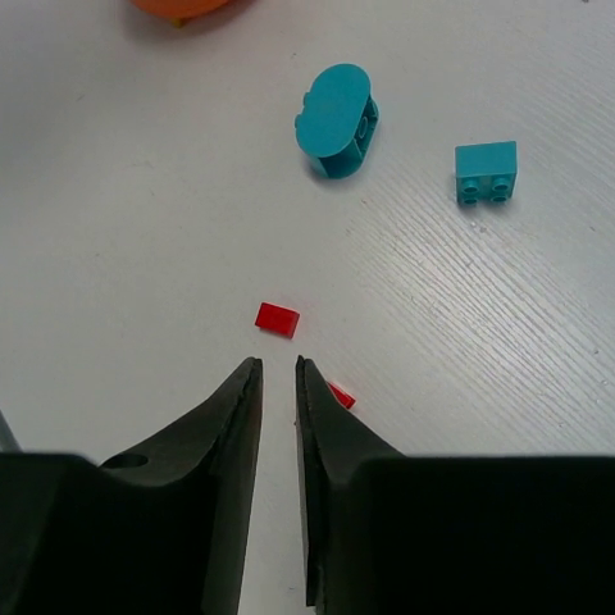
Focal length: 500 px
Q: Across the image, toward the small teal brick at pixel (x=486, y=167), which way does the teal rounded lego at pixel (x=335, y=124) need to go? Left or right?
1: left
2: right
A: 2
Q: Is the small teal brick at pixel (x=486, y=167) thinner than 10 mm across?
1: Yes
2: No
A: 2
